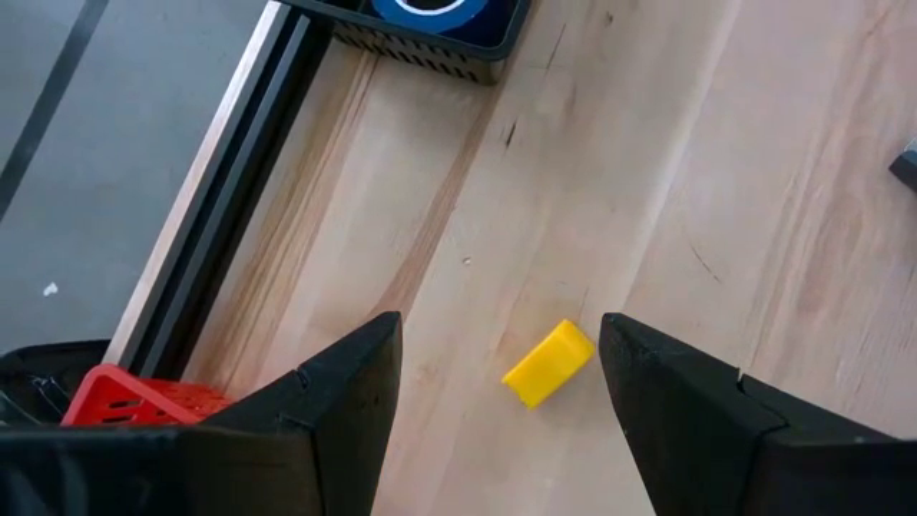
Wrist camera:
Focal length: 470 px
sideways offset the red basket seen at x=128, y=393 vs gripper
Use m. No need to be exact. Looks like 0.14 metres to the left.
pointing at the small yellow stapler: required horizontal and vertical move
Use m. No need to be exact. I'd say 0.02 metres to the right and 0.05 metres down.
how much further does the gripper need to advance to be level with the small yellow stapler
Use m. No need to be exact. Estimated 0.07 metres.
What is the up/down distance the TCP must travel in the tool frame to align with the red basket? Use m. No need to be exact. 0.06 metres down relative to the gripper axis.
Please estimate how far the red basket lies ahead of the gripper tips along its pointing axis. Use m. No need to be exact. 0.06 metres or so.
